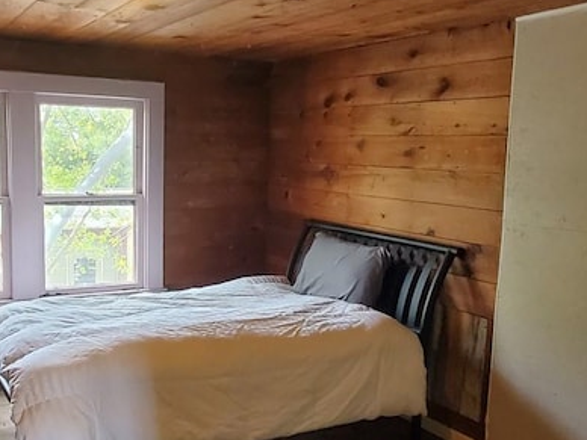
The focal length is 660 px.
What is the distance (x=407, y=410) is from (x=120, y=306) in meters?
1.58

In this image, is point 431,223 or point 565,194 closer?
point 565,194

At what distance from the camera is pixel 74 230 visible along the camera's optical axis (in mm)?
4353

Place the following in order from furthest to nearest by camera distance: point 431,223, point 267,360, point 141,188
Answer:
1. point 141,188
2. point 431,223
3. point 267,360

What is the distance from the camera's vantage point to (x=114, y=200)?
4.44 metres

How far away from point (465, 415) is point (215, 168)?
7.84 ft

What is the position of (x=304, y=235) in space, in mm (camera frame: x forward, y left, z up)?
(4448, -71, -103)

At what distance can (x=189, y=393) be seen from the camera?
277 cm

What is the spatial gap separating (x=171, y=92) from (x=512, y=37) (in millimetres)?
2269

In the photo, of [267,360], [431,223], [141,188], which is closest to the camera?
[267,360]

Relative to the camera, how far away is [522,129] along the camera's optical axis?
10.4 feet

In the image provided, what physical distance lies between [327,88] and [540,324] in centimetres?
207

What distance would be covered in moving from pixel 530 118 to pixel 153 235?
2546 mm

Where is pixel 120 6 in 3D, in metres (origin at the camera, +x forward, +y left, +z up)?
(3.02, 0.80, 0.98)

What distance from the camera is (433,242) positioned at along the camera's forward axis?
11.9 feet

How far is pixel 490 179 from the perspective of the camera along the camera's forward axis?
10.9 feet

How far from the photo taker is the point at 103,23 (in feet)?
11.3

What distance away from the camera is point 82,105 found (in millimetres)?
4259

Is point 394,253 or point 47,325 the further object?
point 394,253

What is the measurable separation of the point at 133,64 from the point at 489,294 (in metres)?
2.68

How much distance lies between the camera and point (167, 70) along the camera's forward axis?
4.51m

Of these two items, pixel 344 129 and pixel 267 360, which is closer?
pixel 267 360

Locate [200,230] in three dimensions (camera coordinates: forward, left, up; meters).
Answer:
(4.78, 0.68, -0.08)
